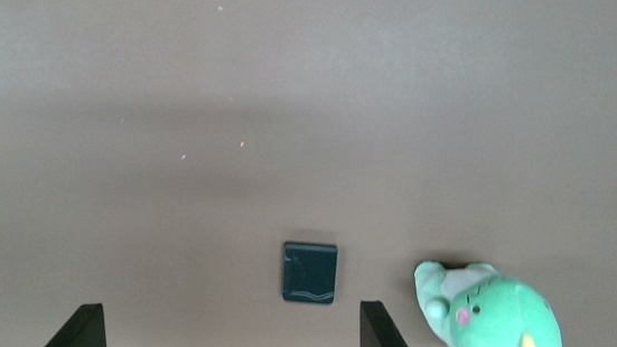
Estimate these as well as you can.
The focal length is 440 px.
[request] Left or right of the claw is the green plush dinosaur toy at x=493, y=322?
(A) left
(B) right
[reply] B
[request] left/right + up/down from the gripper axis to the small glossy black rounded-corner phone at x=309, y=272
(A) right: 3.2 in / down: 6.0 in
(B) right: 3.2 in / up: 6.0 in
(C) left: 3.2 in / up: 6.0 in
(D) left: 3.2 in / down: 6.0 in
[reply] A
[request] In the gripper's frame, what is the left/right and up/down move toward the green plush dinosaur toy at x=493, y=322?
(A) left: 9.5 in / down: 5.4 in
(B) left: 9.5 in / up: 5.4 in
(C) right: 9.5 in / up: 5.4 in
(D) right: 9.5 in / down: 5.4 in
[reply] D
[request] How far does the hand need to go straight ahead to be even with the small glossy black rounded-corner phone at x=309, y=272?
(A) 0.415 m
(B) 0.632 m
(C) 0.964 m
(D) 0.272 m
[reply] A
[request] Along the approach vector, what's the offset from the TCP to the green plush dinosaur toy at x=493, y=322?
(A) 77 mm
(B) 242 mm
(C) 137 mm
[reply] B
